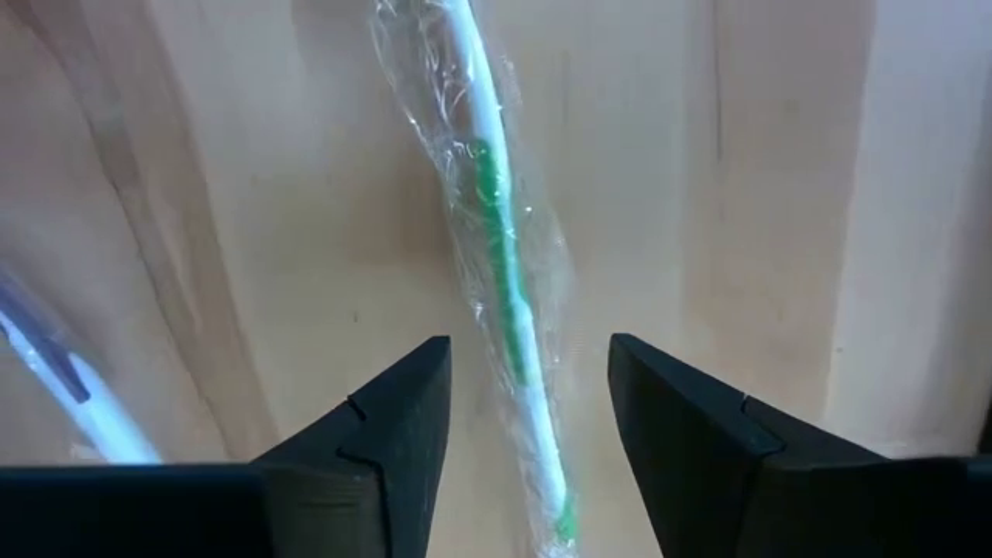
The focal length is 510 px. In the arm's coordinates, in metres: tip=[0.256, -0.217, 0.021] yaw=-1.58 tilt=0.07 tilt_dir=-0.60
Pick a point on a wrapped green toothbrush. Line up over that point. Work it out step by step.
Wrapped green toothbrush: at (499, 264)
Spot straight below the gripper: (531, 319)
Offset right in the picture ≈ -0.008 m
Offset up in the picture ≈ 0.015 m
Picture right, in the arm's axes = (cos(yaw), sin(yaw)) = (cos(-1.58), sin(-1.58)) = (-0.009, -1.000)
Picture up, in the arm's axes = (-sin(yaw), cos(yaw)) = (1.000, -0.009)
Move = offset right × picture right + offset up × picture up = -0.008 × (-0.009, -1.000) + 0.015 × (1.000, -0.009) = (0.015, 0.008) m
Target = tip + move = (0.256, -0.217) + (0.015, 0.008) = (0.271, -0.209) m
Length of the move = √(0.015² + 0.008²) = 0.017 m
Already lined up (within 0.02 m)? 0.017 < 0.02, so yes
